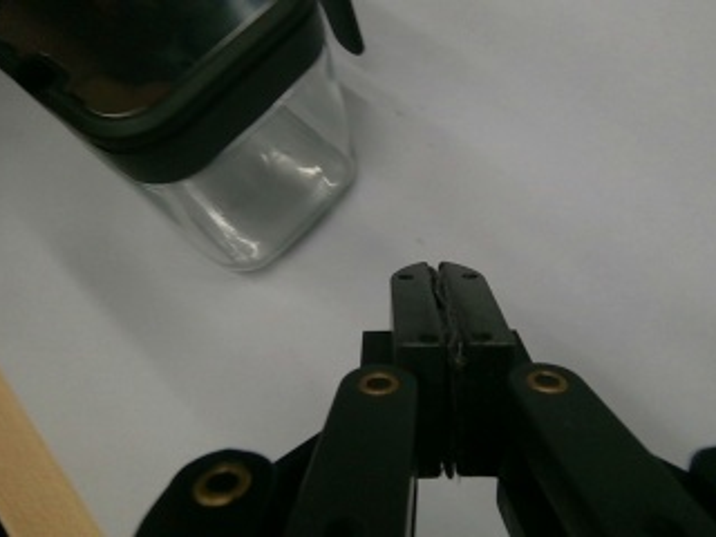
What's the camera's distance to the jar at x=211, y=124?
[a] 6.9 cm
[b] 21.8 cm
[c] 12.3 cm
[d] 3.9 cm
[c] 12.3 cm
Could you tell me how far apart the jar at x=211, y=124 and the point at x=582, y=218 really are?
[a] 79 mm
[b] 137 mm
[b] 137 mm
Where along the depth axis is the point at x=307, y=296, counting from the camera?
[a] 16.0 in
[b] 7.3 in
[b] 7.3 in
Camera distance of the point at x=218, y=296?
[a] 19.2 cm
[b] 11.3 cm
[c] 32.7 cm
[a] 19.2 cm
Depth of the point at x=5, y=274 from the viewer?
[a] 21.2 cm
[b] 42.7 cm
[a] 21.2 cm
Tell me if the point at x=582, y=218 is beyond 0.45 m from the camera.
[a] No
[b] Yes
[a] No
